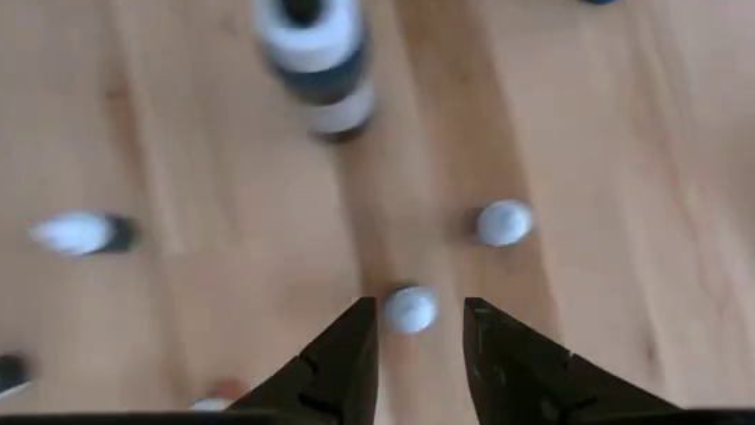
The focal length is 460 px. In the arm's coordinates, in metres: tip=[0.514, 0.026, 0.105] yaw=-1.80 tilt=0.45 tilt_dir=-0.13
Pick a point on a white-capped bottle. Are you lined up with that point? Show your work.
White-capped bottle: at (412, 309)
Spot straight below the gripper: (417, 299)
Error right in the picture ≈ -0.002 m
Error up in the picture ≈ -0.004 m
Picture right, in the arm's axes = (cos(yaw), sin(yaw)) = (cos(-1.80), sin(-1.80)) = (-0.227, -0.974)
Picture up, in the arm's axes = (-sin(yaw), cos(yaw)) = (0.974, -0.227)
Move = error right × picture right + error up × picture up = -0.002 × (-0.227, -0.974) + (-0.004) × (0.974, -0.227) = (-0.003, 0.003) m
Target = tip + move = (0.514, 0.026) + (-0.003, 0.003) = (0.511, 0.029) m
Length of the move = √((-0.003)² + 0.003²) = 0.004 m
Lined up (within 0.02 m)? 0.004 < 0.02, so yes
